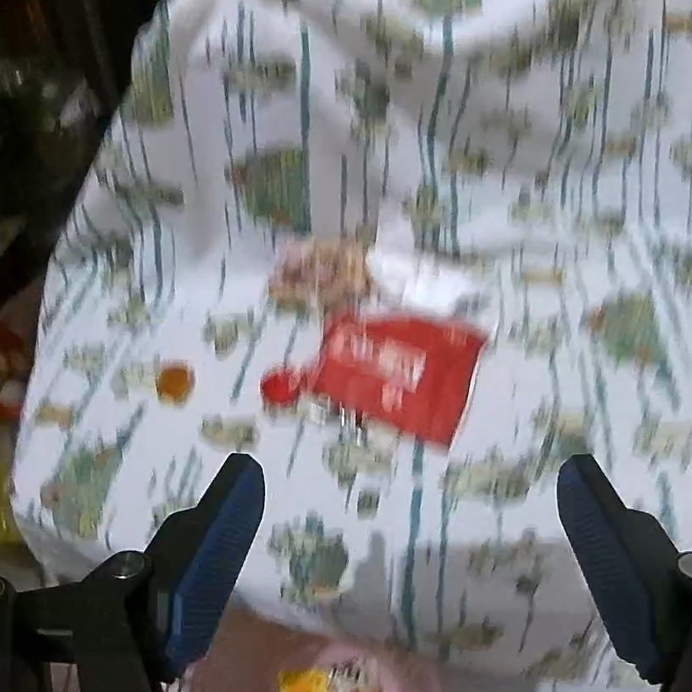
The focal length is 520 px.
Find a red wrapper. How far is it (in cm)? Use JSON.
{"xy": [401, 369], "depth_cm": 32.1}
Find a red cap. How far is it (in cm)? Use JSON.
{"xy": [283, 386], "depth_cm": 34.5}
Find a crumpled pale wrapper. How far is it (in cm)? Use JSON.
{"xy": [325, 268], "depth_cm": 36.8}
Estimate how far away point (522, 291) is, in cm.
40.3
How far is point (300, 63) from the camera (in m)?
0.299
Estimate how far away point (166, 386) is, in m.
0.351
